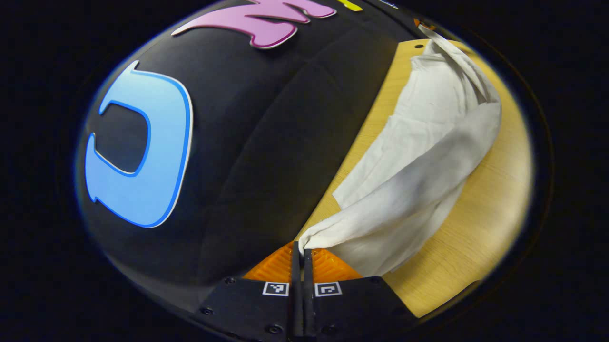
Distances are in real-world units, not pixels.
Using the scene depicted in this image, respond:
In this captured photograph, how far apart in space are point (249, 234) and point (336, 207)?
223mm

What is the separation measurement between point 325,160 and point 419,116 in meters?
0.255

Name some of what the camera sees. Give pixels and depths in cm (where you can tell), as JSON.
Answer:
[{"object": "wooden table", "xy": [495, 199]}, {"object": "black booth wall", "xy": [266, 143], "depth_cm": 24.5}]

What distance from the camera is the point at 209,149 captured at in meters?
0.195

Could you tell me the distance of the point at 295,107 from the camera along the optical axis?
0.242 meters

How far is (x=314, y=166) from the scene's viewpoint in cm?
34.0

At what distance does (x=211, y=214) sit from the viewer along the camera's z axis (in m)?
0.240

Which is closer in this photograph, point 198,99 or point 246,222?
point 198,99

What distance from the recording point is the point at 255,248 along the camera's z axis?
13.55 inches

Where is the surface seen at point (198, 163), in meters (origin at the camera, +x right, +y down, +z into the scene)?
(-0.160, -0.017, 0.192)

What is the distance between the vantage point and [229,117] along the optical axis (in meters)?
0.191

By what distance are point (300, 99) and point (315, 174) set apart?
0.192 meters

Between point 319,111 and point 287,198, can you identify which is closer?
point 319,111

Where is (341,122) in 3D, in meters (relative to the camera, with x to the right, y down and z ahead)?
(0.087, -0.134, 0.324)

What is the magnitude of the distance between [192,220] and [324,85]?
39.0 centimetres

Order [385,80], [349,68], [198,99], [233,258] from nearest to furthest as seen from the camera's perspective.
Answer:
1. [198,99]
2. [349,68]
3. [233,258]
4. [385,80]

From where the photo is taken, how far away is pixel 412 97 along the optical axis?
258mm

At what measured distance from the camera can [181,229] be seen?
0.685 feet
